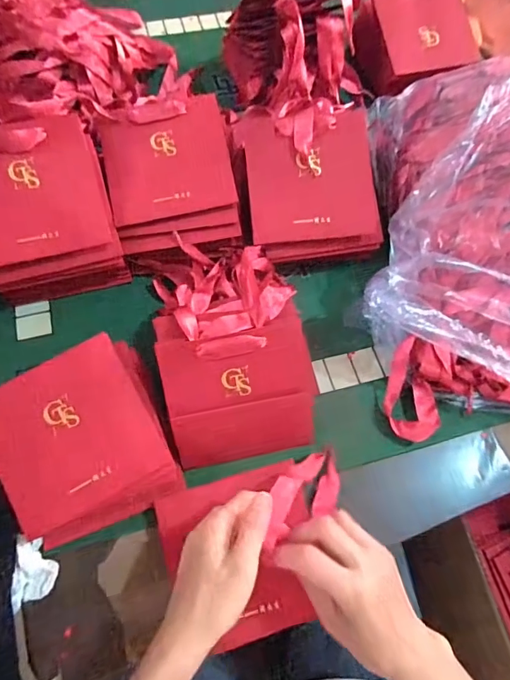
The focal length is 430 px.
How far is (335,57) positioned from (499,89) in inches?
8.83

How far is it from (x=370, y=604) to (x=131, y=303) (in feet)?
1.28

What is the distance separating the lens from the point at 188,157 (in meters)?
0.48

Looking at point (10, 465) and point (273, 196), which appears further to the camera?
point (273, 196)

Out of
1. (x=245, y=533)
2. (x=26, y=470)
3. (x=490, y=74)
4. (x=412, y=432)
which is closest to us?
(x=245, y=533)

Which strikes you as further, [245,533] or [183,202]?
[183,202]

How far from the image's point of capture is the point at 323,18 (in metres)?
0.56

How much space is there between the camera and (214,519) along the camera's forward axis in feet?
1.17

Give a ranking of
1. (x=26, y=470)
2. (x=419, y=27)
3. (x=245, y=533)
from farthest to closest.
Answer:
(x=419, y=27) > (x=26, y=470) > (x=245, y=533)

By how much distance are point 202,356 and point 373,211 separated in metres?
0.27

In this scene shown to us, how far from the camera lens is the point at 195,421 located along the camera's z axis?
1.374 feet

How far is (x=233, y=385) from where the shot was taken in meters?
0.42

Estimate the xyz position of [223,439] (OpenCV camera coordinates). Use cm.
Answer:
(-3.2, 9.9, 42.8)

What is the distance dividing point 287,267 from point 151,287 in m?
0.17

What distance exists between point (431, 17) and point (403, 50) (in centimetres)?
6.6

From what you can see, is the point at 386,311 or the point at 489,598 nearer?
the point at 386,311

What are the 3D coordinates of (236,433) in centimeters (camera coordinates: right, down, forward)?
(-1.9, 9.4, 43.0)

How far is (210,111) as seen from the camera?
0.49m

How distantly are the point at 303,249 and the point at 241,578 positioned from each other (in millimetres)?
340

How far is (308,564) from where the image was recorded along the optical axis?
12.93 inches

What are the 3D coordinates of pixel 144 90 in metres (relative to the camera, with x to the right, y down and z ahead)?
(-0.166, -0.376, 0.645)

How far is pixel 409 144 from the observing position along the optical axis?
1.711 ft

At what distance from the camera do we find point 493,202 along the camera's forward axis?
1.432 ft
